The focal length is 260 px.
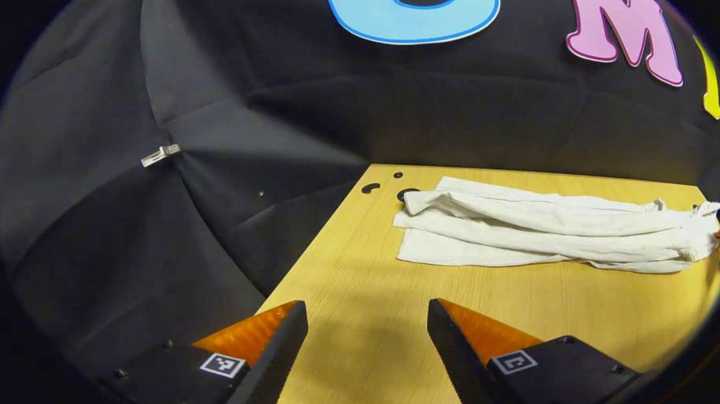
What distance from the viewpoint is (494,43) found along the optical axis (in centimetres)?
28.9

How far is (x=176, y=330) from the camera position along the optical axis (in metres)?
0.463

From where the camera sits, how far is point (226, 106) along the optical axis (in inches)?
20.73

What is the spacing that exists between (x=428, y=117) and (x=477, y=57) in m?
0.178

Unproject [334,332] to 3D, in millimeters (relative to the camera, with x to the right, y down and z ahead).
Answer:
(-34, 195, 291)

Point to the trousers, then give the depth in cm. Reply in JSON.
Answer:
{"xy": [540, 230], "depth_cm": 35.1}

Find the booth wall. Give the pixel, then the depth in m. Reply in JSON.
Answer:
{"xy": [334, 115], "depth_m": 0.538}

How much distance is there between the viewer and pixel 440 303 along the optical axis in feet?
0.456

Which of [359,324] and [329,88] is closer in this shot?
[359,324]

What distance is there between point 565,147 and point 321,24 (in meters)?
0.567

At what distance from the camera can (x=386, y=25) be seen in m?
0.315

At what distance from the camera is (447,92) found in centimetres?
40.6

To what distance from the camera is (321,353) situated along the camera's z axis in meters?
0.262

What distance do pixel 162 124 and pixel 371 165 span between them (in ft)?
1.908

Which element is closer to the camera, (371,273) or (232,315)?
(371,273)

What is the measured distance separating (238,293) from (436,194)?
0.629 metres

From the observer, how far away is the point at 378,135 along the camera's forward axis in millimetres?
564

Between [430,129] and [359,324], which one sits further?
[430,129]

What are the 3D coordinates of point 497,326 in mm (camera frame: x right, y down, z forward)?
(70, 74, 102)
